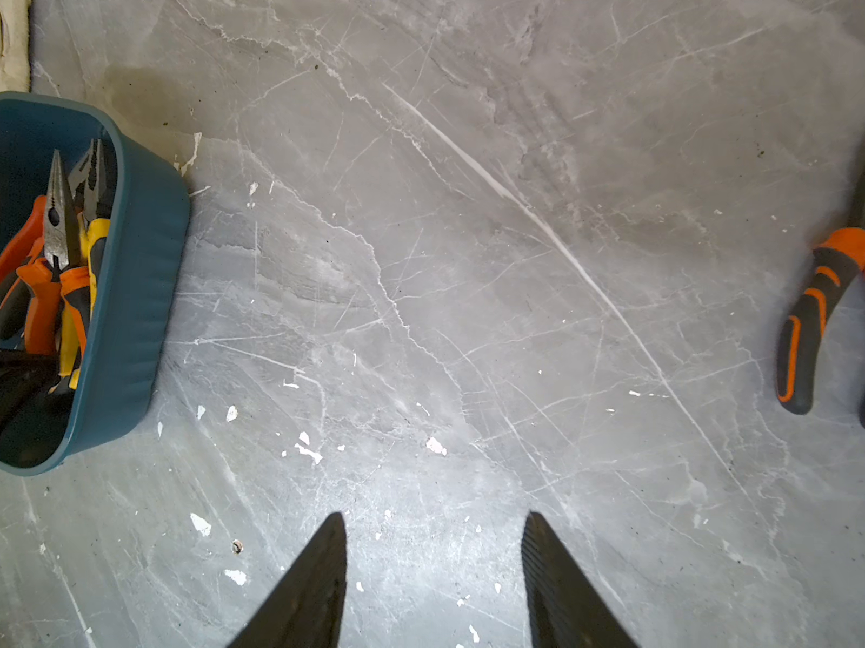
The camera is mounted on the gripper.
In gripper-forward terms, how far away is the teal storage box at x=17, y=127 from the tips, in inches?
9.3 inches
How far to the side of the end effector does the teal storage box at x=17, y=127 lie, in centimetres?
30.4 centimetres left
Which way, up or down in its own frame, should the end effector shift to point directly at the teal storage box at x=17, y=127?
up
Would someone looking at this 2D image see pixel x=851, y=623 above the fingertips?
no
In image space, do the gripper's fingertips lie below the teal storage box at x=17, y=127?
yes
